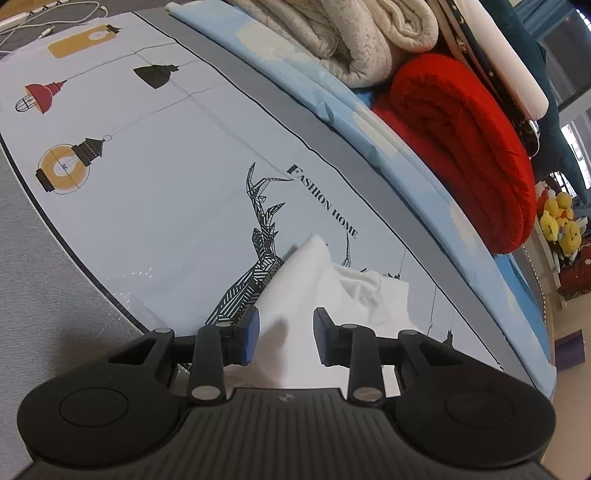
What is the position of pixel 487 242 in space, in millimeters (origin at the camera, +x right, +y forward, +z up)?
(559, 624, 14)

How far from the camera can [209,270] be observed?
24.3 centimetres

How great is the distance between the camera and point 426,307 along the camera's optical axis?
0.390 meters

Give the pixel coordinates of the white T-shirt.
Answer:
[317,295]

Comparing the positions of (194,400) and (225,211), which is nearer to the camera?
(194,400)

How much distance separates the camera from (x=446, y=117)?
1.595 ft

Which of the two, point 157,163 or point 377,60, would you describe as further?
point 377,60

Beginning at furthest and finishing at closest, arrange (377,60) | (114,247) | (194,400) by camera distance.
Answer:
(377,60) > (114,247) > (194,400)

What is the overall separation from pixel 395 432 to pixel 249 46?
0.566m

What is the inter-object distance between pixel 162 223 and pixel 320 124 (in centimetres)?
32.0

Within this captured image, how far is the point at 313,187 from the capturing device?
0.355m

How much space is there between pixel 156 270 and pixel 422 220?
463 mm

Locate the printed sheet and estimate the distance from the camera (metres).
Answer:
(166, 192), 0.248 metres

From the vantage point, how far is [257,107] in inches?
14.50

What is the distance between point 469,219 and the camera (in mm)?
616

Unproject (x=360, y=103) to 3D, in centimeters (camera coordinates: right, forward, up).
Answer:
(14.7, 49.3, 29.3)

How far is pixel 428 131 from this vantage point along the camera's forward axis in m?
0.541

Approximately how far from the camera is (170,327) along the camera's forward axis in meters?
0.205

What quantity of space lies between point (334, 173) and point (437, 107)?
337mm
